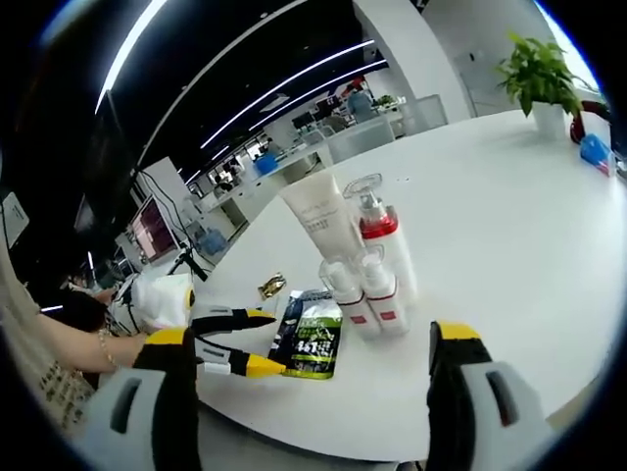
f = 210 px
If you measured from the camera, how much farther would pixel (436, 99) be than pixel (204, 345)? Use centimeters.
Something like 105.4 centimetres.
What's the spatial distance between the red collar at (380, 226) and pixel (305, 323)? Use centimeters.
Roughly 19.2 centimetres.
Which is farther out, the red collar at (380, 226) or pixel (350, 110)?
The farther one is pixel (350, 110).
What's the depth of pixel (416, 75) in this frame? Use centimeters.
Around 161.8 centimetres.
